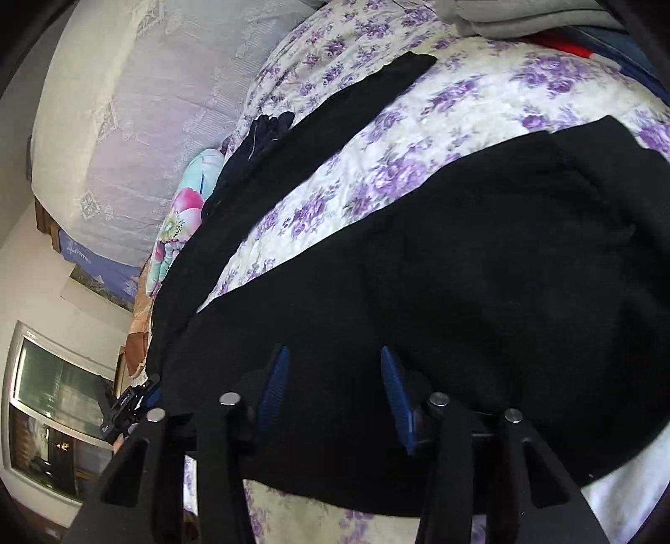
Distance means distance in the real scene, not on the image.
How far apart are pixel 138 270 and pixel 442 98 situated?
1661mm

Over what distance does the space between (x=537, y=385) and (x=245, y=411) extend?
0.316ft

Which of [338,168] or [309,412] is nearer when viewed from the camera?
[309,412]

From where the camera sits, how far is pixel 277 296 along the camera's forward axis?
0.186 meters

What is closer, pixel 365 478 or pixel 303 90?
pixel 365 478

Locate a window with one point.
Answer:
(50, 401)

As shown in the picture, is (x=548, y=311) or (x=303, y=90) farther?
(x=303, y=90)

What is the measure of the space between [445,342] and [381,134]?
0.183 metres

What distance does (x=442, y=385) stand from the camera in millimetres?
88

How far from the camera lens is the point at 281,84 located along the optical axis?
0.507 metres

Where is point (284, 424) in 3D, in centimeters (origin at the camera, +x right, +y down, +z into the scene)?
(-3.1, 8.1, 13.3)

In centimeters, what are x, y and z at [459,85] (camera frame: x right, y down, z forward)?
(9.5, -15.6, 13.9)

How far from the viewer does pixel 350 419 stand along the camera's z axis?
0.361 feet

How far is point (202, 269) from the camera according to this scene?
1.225 feet

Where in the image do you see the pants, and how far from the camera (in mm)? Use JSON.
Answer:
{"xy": [481, 301], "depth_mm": 87}

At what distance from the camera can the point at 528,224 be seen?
3.12 inches

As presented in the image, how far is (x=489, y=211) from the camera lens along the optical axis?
0.302 ft

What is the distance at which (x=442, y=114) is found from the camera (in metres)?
0.142

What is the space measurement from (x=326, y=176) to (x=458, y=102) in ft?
0.462
